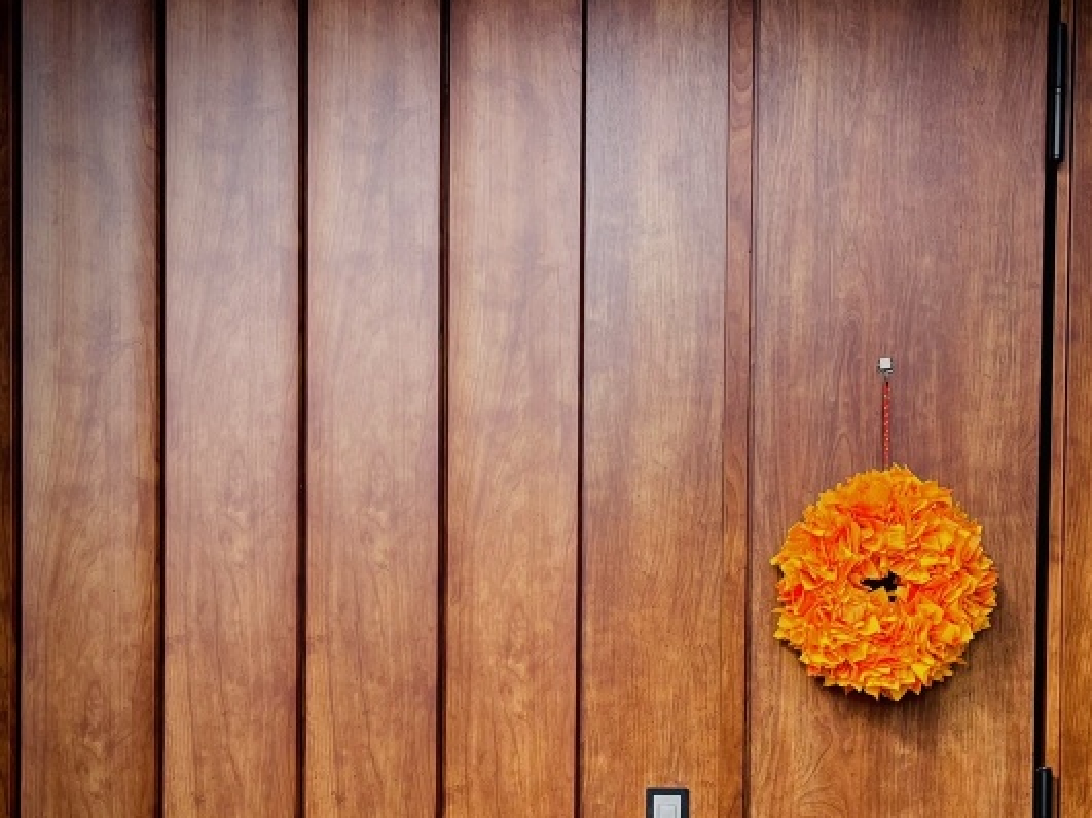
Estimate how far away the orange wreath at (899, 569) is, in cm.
125.7
